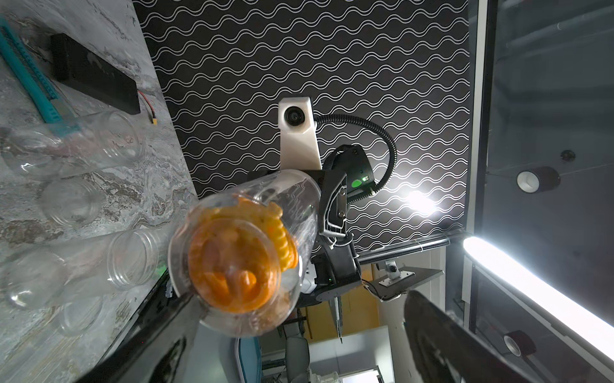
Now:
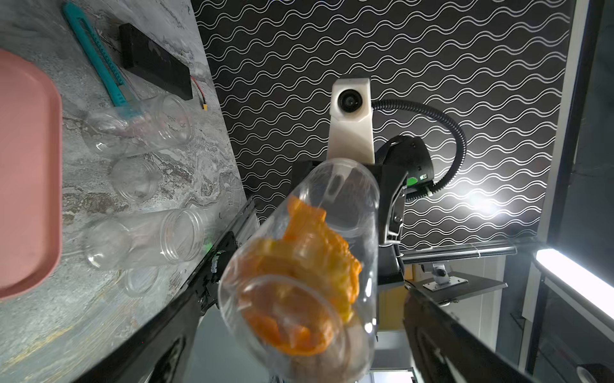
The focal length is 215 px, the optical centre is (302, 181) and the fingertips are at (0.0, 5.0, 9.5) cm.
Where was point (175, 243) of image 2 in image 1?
[124, 267]
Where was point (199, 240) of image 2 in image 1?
[152, 262]
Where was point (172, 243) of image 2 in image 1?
[121, 268]
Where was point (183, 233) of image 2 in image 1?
[133, 256]
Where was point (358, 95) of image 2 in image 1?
[300, 111]
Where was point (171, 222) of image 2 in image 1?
[120, 245]
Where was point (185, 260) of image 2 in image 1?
[137, 285]
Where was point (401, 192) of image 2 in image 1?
[341, 191]
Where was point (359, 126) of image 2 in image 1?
[305, 138]
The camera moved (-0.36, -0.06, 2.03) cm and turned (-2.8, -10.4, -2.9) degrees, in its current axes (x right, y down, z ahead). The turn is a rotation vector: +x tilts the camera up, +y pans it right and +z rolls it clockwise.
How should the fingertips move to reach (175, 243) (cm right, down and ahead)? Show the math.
In image 1: (124, 267)
Lens distortion: small
Corrected for the turn = (124, 267) rotated by (2.8, 10.4, 2.9) degrees = (181, 239)
Disparity in x = 181 - 175 = 6 px, too small to triangulate
Estimated depth: about 25.8 cm
Right of the camera: about -15.3 cm
Down from the camera: about 7.0 cm
From the fingertips = (right, down, depth) - fingertips = (-15.3, 7.0, 25.8) - (0.0, 5.0, 9.5) = (-15.3, 2.0, 16.3) cm
Between the fingers? no
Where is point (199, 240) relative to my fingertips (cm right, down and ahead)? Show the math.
In image 1: (152, 262)
Lens distortion: small
Corrected for the turn = (152, 262) rotated by (2.8, 10.4, 2.9) degrees = (203, 237)
Disparity in x = 203 - 199 = 4 px, too small to triangulate
Estimated depth: about 29.9 cm
Right of the camera: about -14.3 cm
Down from the camera: about 7.7 cm
From the fingertips = (right, down, depth) - fingertips = (-14.3, 7.7, 29.9) - (0.0, 5.0, 9.5) = (-14.3, 2.7, 20.4) cm
Between the fingers? no
